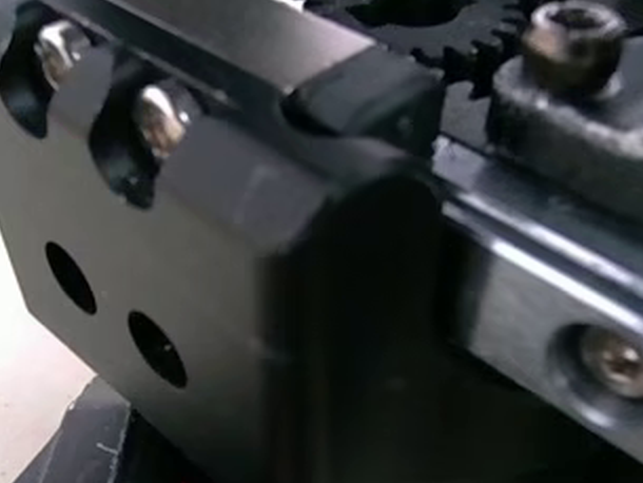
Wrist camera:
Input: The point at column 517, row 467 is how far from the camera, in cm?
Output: Around 6.5 centimetres.
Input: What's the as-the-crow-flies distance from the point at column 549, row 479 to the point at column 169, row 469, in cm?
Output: Around 3.4 centimetres.
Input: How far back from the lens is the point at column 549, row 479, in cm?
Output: Around 7.2 centimetres.
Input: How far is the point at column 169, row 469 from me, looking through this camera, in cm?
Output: Around 7.4 centimetres.
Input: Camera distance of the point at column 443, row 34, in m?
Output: Around 0.062 metres.
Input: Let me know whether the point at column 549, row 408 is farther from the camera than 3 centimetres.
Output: Yes.
